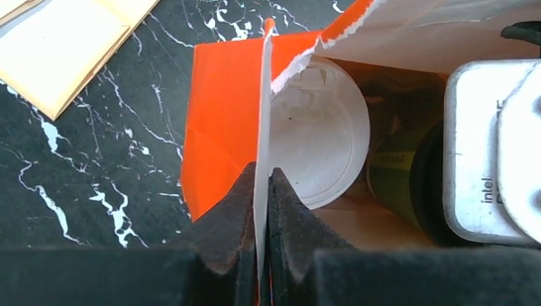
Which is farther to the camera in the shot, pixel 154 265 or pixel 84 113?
pixel 84 113

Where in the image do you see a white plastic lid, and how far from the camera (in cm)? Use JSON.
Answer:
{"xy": [320, 129], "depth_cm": 20.1}

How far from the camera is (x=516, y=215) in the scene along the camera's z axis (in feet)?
0.295

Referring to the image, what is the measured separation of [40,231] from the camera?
0.378m

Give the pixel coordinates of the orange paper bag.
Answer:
[221,119]

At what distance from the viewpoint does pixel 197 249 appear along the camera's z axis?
0.079 metres

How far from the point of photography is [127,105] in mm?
385

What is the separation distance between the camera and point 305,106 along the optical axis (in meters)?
0.199

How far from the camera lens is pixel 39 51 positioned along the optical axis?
374 millimetres

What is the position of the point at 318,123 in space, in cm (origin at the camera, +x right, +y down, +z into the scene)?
(2.3, -1.4, 20.1)

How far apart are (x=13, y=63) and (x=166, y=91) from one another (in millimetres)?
137

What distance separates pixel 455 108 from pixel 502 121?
10 millimetres

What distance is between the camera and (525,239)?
9.1 cm

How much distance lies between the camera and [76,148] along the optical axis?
1.252 feet

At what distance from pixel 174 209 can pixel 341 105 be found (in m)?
0.232

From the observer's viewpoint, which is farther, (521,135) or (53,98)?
(53,98)

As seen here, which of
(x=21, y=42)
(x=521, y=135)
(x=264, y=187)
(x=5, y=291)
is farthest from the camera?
(x=21, y=42)

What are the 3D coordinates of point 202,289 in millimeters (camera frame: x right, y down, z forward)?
(-6, 13, 40)
